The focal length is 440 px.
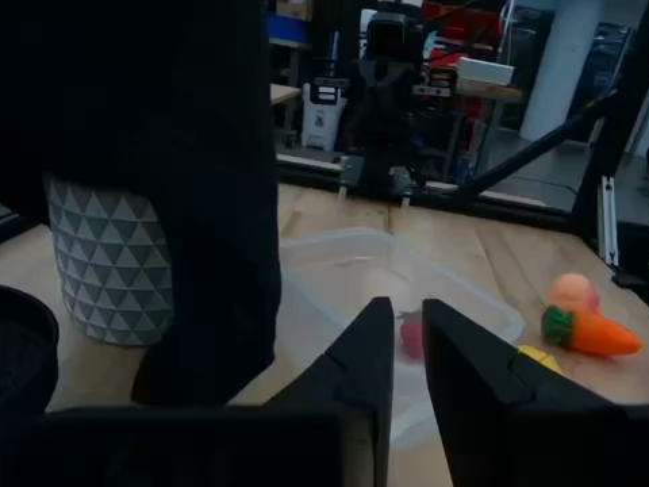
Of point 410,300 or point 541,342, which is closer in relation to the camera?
point 410,300

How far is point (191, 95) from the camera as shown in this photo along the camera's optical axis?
0.218 m

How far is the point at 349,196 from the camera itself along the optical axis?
0.752m

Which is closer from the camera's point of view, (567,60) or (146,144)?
(146,144)

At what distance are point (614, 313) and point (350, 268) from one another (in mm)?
346

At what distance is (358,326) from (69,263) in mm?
295

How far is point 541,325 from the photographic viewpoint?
0.444 meters

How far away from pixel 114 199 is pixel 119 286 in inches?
2.77

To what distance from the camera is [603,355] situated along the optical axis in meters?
0.406

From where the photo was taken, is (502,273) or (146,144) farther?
(502,273)

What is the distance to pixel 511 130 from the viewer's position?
4789 mm

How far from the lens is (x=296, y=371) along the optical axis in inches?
13.39

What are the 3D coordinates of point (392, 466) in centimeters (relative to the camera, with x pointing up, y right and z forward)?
(-14.1, 4.3, 27.3)

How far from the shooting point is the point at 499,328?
29.7 centimetres

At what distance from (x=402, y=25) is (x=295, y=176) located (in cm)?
31.5

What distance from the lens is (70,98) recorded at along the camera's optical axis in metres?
0.220

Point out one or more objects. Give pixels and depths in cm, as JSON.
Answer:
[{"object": "patterned pot", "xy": [110, 264], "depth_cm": 31.6}]

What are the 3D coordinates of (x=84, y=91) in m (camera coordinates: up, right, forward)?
(0.071, -0.112, 0.217)
